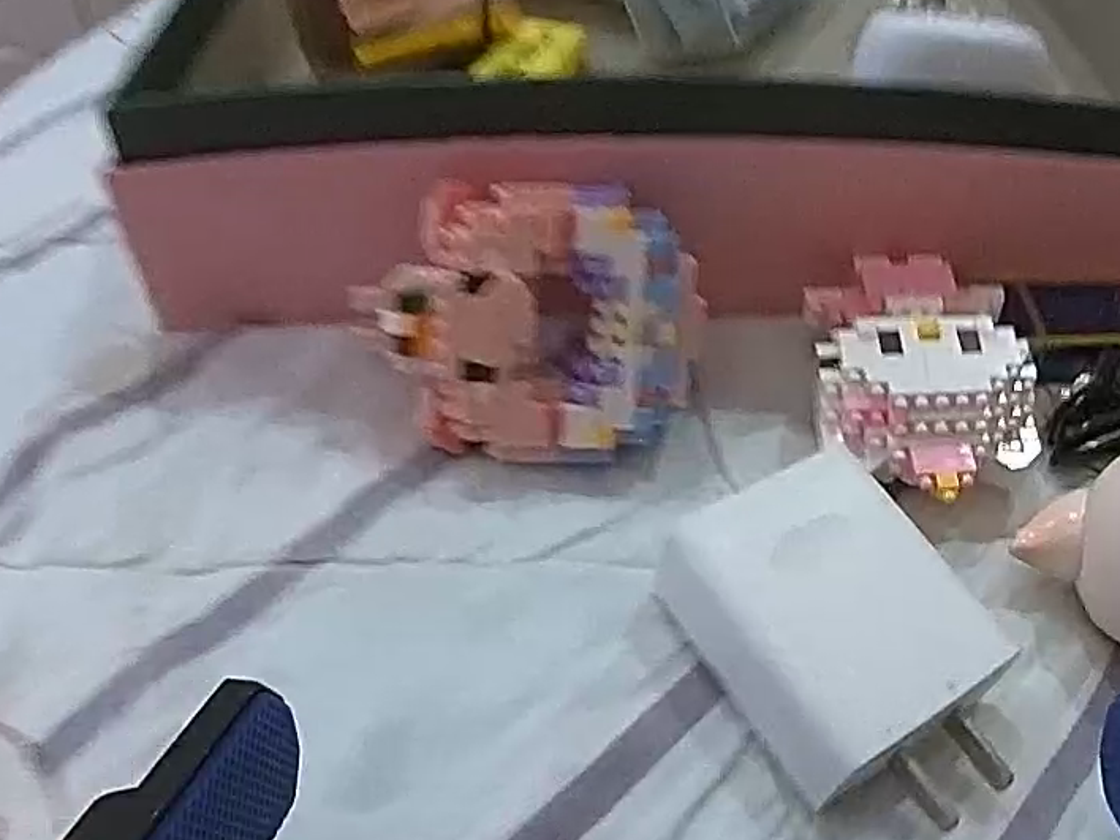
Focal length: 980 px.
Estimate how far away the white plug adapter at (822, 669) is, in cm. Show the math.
Physical size ≈ 4.1 cm
Opposite edges: (748, 724), (954, 574)
Apparent size = √((954 − 748)² + (724 − 574)²) = 255 px
Depth = focal length × physical size / apparent size = 980 × 4.1 / 255 = 15.8 cm
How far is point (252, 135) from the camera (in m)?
0.167
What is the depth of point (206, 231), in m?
0.180
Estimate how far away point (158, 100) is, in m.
0.161
